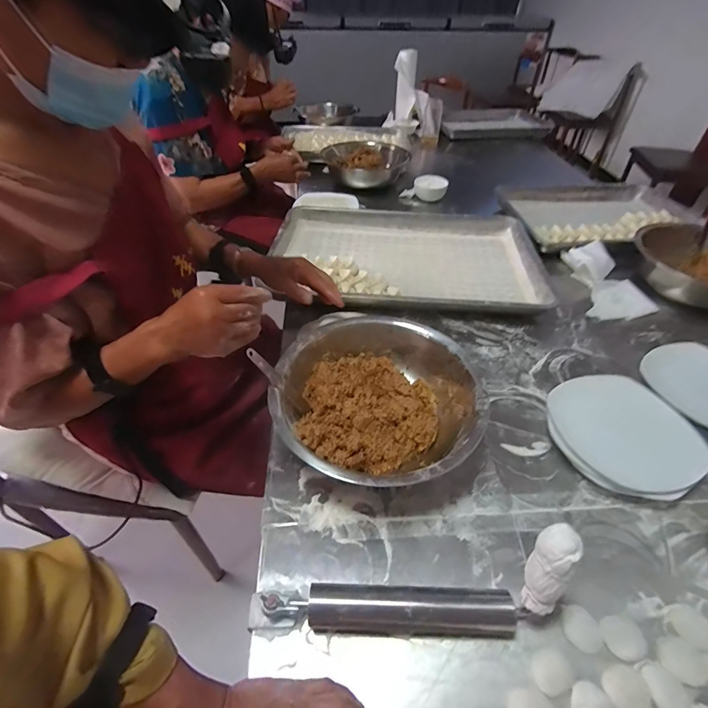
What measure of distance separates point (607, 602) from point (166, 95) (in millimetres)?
1269

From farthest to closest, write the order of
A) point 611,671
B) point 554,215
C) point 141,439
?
point 554,215
point 141,439
point 611,671

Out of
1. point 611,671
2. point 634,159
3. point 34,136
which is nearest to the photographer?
point 611,671

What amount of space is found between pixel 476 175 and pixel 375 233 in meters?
0.465

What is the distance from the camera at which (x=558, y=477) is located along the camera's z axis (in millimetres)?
504

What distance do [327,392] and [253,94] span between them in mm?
1655

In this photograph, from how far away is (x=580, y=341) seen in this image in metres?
0.695

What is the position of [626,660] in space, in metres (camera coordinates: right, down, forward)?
(0.258, 0.291, 0.360)

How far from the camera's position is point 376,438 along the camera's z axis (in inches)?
20.01

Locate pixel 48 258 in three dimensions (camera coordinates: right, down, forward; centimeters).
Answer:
(-32.2, -10.1, 40.1)

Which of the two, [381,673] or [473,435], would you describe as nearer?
[381,673]

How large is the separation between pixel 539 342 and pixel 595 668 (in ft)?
1.560

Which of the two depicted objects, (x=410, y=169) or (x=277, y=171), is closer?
(x=277, y=171)

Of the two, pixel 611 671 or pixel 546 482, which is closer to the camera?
pixel 611 671

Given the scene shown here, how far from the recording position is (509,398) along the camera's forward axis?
0.600m

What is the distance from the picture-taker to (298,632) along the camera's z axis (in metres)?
0.379

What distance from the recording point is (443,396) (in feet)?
1.897

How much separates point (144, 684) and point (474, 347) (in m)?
0.603

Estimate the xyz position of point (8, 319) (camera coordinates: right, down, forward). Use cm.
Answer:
(-35.5, -3.6, 39.1)

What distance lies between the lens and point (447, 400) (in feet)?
1.868

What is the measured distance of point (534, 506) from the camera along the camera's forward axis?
47.6 cm

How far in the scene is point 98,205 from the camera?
449 millimetres

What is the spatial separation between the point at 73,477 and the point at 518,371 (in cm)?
77.0
